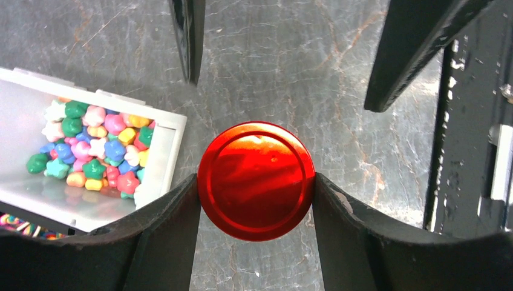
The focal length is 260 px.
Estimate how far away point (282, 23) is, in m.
0.271
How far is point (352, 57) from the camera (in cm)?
26.1
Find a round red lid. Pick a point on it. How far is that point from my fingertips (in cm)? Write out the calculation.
Where the fingertips would meet: at (257, 179), depth ≈ 14.9 cm
Round red lid: at (255, 172), depth ≈ 13.4 cm
Ahead = object depth − fingertip depth = 13.4 − 14.9 = -1.5 cm
Right of the fingertips ≈ -0.1 cm
Down from the fingertips ≈ -0.5 cm
Total distance = √(ahead² + right² + down²) = √((-1.5)² + (-0.1)² + (-0.5)²) = 1.6 cm
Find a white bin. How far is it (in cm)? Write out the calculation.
Position in the image: (40, 194)
Opposite edges: (60, 222), (94, 92)
Apparent size = √((94 − 60)² + (222 − 92)²) = 134 px
Physical size ≈ 12.0 cm
Distance = focal length × physical size / apparent size = 260 × 12.0 / 134 = 23.3 cm
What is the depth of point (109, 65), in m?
0.306
